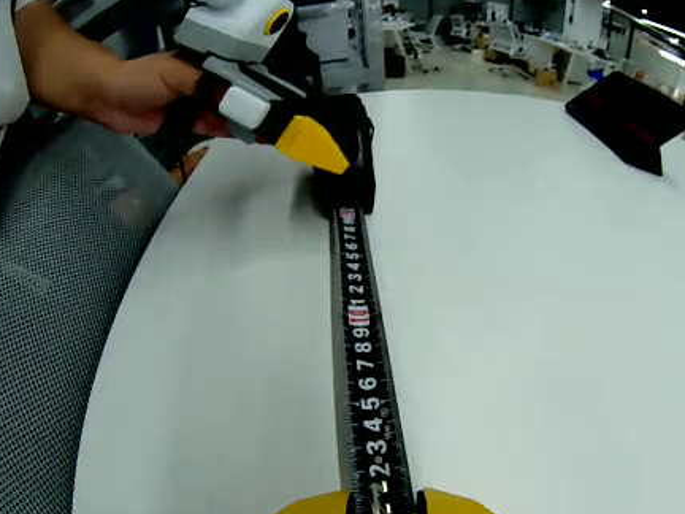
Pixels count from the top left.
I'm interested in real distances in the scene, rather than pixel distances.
How much distance lies between point 362,418 and point 623,184, point to point? around 14.4 inches
How far does point 362,270 lie from the point of view of this shot? around 7.8 inches
Point 362,418 is less than 4 inches from camera, true? no
point 278,464 further from lens than point 623,184 no
